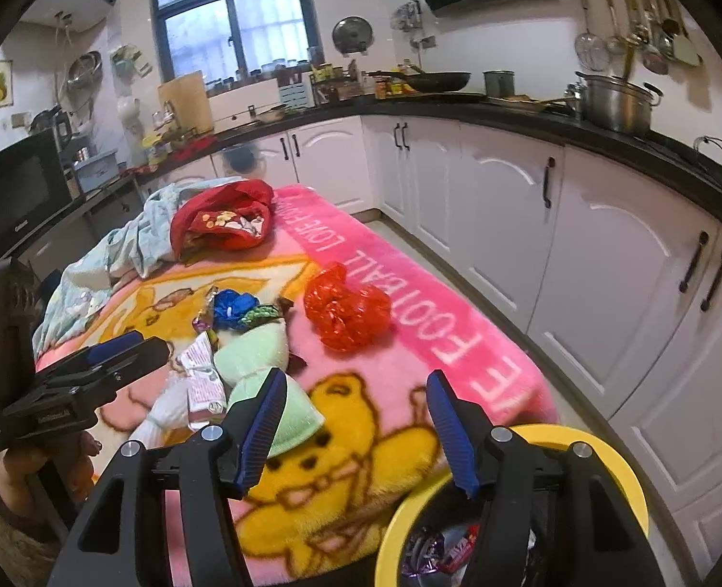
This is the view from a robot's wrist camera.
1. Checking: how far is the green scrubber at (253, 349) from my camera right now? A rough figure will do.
~26 centimetres
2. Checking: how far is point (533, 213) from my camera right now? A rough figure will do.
~65 centimetres
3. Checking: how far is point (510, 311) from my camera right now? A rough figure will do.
~88 centimetres
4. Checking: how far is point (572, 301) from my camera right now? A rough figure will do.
~61 centimetres
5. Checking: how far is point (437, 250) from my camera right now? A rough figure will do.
~124 centimetres
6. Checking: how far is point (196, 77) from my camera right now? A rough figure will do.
~132 centimetres
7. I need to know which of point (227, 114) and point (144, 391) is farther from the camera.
point (227, 114)
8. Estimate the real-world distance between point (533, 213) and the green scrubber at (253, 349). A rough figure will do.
~72 centimetres
